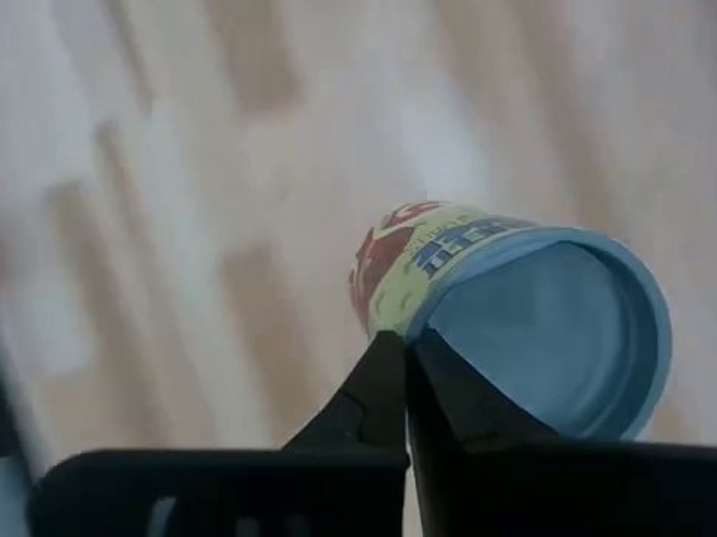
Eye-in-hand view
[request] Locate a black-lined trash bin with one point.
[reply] not found
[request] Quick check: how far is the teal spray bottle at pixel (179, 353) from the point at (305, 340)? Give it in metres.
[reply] not in frame
